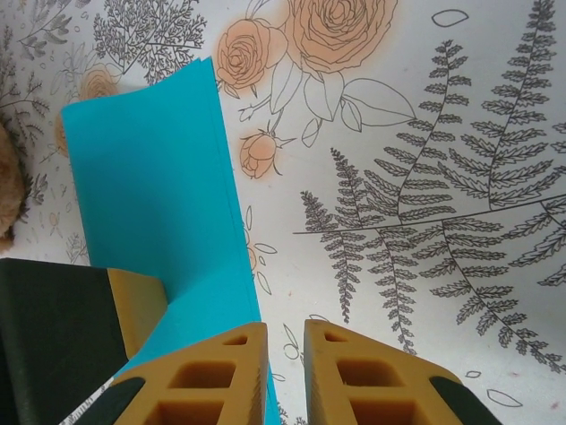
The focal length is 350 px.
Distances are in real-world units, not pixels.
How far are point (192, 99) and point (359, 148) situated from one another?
0.081 metres

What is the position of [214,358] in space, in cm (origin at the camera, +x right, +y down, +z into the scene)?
(-1.4, 3.0, 7.2)

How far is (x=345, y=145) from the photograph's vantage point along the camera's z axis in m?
0.119

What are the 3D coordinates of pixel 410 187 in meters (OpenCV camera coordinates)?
(0.039, -0.008, 0.109)

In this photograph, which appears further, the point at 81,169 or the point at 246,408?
the point at 81,169

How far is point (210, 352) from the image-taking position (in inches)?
2.90

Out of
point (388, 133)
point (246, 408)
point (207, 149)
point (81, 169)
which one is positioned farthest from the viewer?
point (81, 169)

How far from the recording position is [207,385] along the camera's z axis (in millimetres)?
75

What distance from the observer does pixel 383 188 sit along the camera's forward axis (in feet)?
0.372

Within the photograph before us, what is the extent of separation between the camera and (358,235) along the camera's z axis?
0.120 m

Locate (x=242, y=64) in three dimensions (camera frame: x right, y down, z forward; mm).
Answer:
(-16, -59, 139)

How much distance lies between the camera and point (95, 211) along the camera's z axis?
200 millimetres

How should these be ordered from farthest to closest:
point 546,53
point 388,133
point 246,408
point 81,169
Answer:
point 81,169
point 388,133
point 546,53
point 246,408

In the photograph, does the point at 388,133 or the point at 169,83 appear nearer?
the point at 388,133

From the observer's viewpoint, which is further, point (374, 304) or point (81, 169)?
point (81, 169)

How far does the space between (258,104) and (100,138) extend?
10.5 centimetres

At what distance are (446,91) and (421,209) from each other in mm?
35

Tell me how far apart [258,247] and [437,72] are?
3.51 inches

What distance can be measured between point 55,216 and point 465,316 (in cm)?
25.4

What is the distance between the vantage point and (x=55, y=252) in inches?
9.83

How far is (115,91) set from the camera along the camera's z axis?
0.615ft

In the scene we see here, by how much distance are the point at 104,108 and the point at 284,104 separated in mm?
114

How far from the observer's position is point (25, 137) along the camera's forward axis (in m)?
0.255
